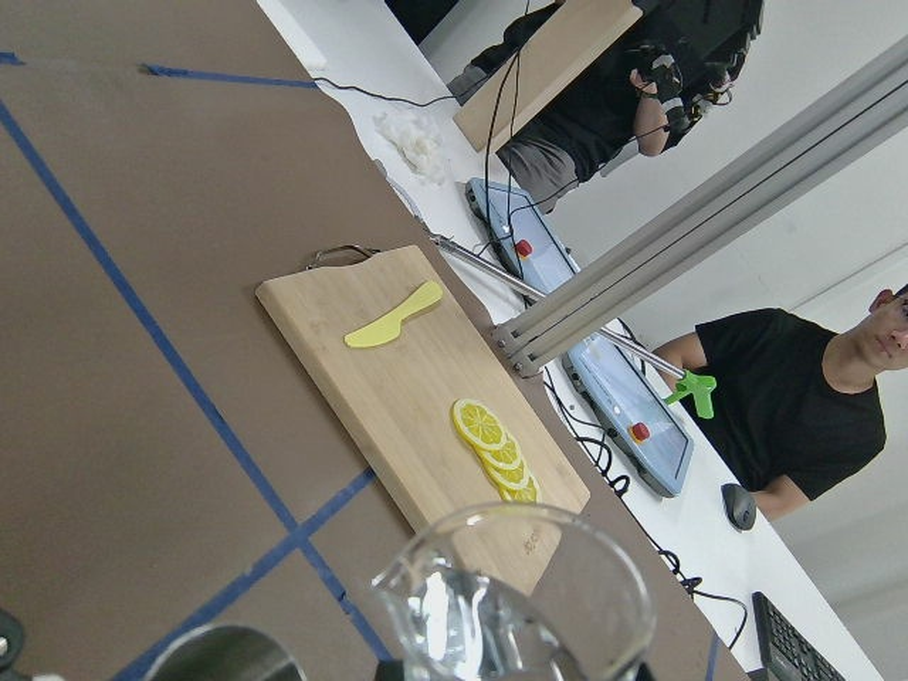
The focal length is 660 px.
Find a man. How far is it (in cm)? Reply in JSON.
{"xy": [796, 426], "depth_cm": 159.4}
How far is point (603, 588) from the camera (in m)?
0.183
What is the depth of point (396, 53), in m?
1.325
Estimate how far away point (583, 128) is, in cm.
153.3
